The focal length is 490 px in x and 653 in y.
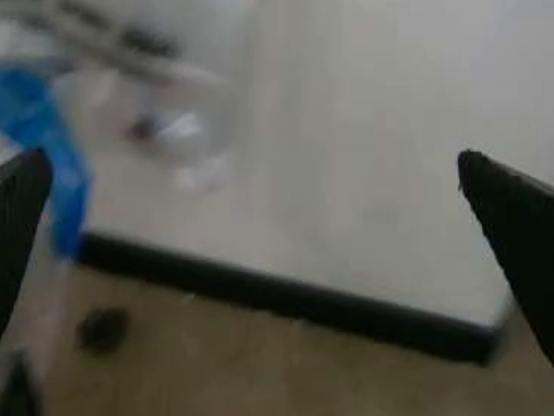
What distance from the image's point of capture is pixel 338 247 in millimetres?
599

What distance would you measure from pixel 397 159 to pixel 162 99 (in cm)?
25.0

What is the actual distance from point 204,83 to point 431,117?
231 millimetres

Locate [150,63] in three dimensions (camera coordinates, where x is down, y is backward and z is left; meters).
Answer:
(-0.097, -0.424, 0.114)

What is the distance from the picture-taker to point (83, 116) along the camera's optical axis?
0.484 metres

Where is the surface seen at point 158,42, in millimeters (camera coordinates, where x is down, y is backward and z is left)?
(-109, -413, 105)

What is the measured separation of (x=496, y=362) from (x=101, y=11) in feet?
1.939

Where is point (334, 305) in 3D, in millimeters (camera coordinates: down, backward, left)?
(91, -645, -68)

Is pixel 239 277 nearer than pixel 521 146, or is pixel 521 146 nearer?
pixel 521 146

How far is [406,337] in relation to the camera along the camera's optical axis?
66.5 centimetres

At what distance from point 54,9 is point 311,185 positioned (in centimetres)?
30.3

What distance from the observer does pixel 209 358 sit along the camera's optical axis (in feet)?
2.000

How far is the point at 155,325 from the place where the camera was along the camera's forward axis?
24.38 inches

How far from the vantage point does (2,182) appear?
3.58 inches

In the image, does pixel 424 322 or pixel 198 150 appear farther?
pixel 424 322

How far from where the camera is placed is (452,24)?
0.458 m

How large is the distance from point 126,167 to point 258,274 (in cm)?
19.5

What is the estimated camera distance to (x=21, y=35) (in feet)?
1.479

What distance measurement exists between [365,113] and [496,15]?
5.09 inches

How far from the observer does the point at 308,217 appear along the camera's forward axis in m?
0.578

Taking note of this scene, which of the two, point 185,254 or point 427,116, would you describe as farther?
point 185,254
